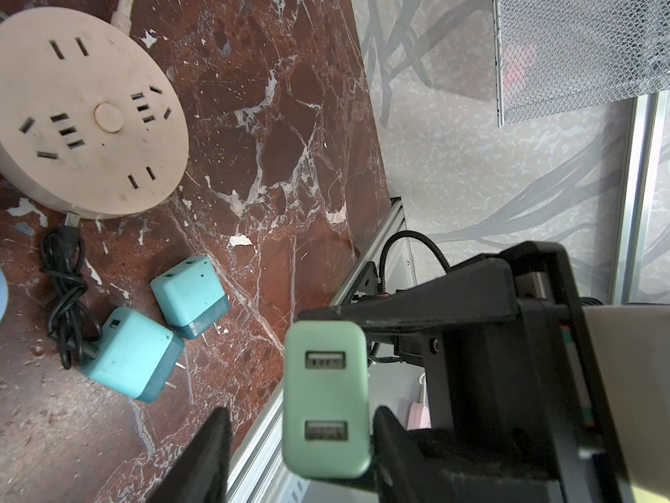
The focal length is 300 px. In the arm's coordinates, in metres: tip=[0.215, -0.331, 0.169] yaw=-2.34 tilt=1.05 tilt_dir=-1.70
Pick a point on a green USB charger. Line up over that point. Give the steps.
Green USB charger: pixel (324, 398)
Going straight down, the gripper lands at: (301, 425)
Gap right in the image ≈ -0.002 m
Gap up in the image ≈ 0.011 m
Image right, in the arm's axes = (cos(yaw), sin(yaw)) = (cos(-2.34), sin(-2.34)) = (-0.696, -0.718)
Image up, in the arm's axes = (-sin(yaw), cos(yaw)) = (0.718, -0.696)
Move = gap right · image right + gap up · image up = -0.002 · (-0.696, -0.718) + 0.011 · (0.718, -0.696) = (0.009, -0.006) m
Target = tip + move = (0.215, -0.331) + (0.009, -0.006) = (0.224, -0.337) m
Distance to move = √(0.009² + (-0.006)²) = 0.011 m
Lined up before the move (within 0.02 m)? 0.011 < 0.02, so yes
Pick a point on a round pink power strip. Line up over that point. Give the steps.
Round pink power strip: pixel (76, 111)
Going straight down, the gripper lands at: (301, 425)
Gap right in the image ≈ -0.023 m
Gap up in the image ≈ 0.125 m
Image right, in the arm's axes = (cos(yaw), sin(yaw)) = (cos(-2.34), sin(-2.34)) = (-0.696, -0.718)
Image up, in the arm's axes = (-sin(yaw), cos(yaw)) = (0.718, -0.696)
Move = gap right · image right + gap up · image up = -0.023 · (-0.696, -0.718) + 0.125 · (0.718, -0.696) = (0.106, -0.070) m
Target = tip + move = (0.215, -0.331) + (0.106, -0.070) = (0.321, -0.401) m
Distance to move = √(0.106² + (-0.070)²) = 0.127 m
Lined up before the move (within 0.02 m)? 0.127 ≥ 0.02, so no
